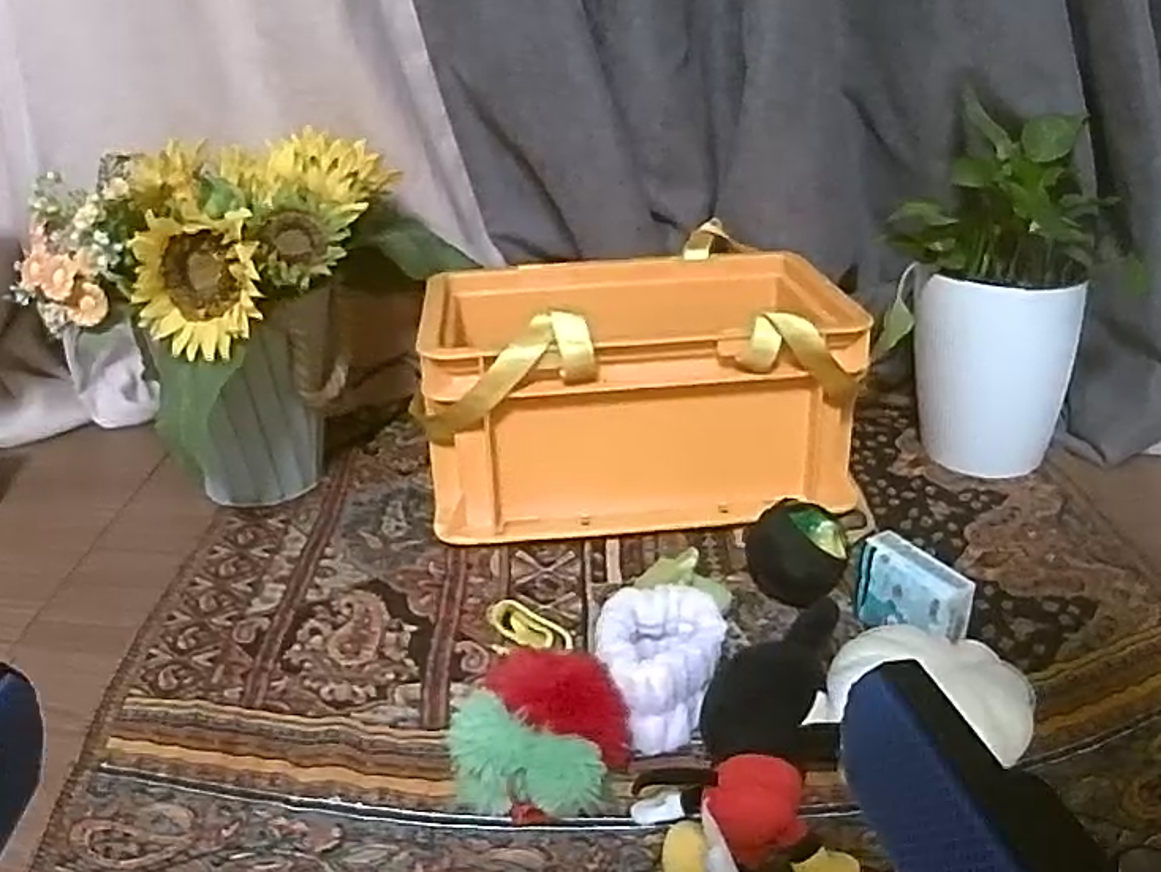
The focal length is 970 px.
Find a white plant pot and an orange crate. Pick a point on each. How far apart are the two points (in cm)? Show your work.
White plant pot: at (992, 347), depth ≈ 61.6 cm
Orange crate: at (606, 396), depth ≈ 60.9 cm
Offset in the image plane ≈ 29.2 cm
Depth offset = 61.6 - 60.9 = 0.7 cm
Total distance = √(offset in the image plane² + depth offset²) = √(29.2² + 0.7²) = 29.2 cm
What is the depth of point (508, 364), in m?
0.585
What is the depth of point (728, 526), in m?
0.645
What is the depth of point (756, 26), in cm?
67.4
